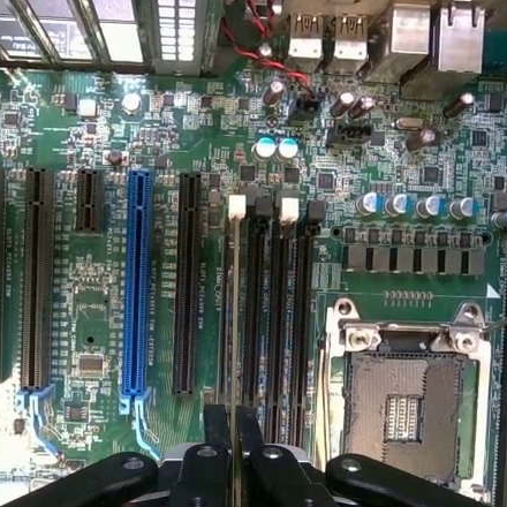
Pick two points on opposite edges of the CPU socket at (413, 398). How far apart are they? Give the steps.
Real size ≈ 7.6 cm
Edges: (317, 395), (489, 401)
Size in the image = √((489 - 317)² + (401 - 395)²) = 172 px
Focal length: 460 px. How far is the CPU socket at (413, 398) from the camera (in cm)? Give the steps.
Depth = focal length · real size / size in the image = 460 · 7.6 / 172 = 20.3 cm
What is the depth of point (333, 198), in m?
0.192
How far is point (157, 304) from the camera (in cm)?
19.2
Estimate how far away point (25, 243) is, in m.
0.186
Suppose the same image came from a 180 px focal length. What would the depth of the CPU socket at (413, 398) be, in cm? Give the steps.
Depth = focal length · real size / size in the image = 180 · 7.6 / 172 = 8.0 cm
